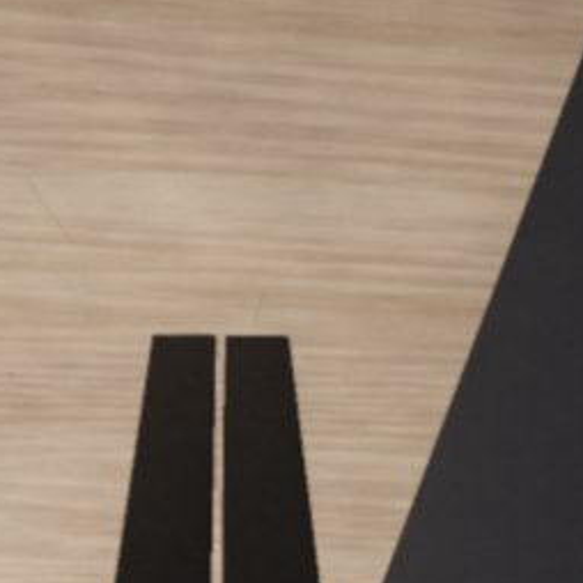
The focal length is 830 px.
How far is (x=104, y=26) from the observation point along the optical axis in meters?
0.240

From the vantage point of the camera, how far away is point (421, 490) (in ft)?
1.341

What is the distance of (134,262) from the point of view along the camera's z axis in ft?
1.000

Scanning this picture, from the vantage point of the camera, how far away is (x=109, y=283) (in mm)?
311

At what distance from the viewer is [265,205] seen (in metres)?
0.291

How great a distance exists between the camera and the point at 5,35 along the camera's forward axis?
0.239m

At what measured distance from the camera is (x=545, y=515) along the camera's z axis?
278 millimetres
